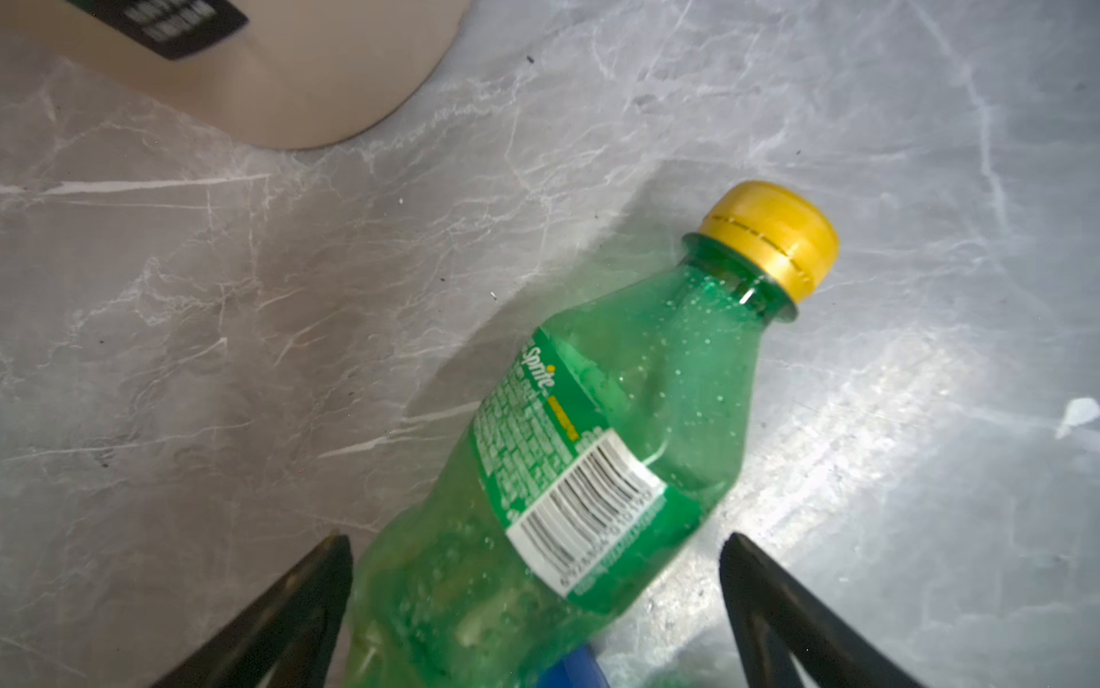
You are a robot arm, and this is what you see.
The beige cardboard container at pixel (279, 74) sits 0.115 meters from the camera.
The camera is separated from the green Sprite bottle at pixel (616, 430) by 0.077 meters.
